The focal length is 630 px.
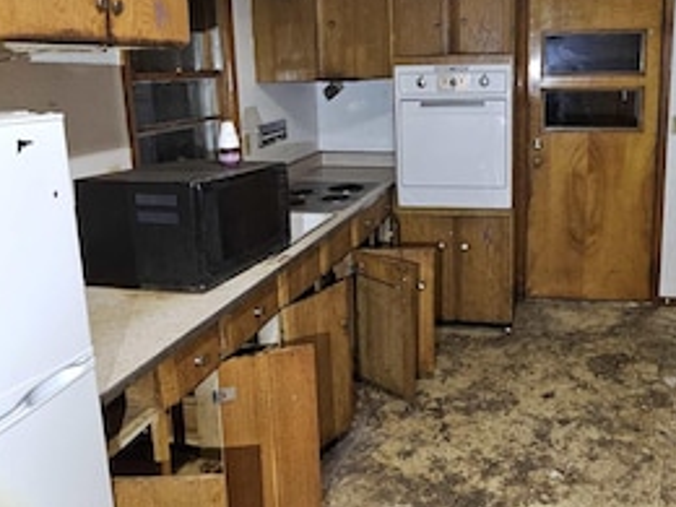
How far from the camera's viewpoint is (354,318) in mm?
2982

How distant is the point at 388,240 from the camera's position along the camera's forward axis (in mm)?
3518

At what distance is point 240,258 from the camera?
6.84ft

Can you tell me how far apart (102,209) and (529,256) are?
2697 millimetres

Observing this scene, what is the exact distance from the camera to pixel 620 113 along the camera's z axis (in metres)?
3.51

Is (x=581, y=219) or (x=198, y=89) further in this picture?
(x=581, y=219)

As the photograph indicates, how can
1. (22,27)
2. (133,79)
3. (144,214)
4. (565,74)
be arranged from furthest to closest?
1. (565,74)
2. (133,79)
3. (144,214)
4. (22,27)

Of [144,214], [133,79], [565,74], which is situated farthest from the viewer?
[565,74]

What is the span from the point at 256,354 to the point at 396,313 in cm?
100

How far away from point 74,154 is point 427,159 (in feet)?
5.90

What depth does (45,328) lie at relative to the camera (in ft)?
3.90

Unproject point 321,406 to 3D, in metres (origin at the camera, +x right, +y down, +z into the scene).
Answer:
(-0.03, 0.56, 2.48)

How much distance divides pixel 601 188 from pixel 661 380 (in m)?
1.28

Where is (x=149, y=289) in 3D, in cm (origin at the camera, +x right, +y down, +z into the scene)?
(-54, 9, 202)

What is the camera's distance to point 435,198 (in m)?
3.41

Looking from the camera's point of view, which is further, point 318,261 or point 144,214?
point 318,261

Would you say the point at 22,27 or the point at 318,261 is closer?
the point at 22,27

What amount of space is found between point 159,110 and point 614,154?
2.55m

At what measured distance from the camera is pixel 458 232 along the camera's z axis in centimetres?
343

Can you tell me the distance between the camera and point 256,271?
7.01 feet

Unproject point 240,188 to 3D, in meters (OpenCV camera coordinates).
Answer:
(-0.29, -0.22, 2.07)

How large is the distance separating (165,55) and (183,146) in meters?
0.39

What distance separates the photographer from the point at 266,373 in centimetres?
191
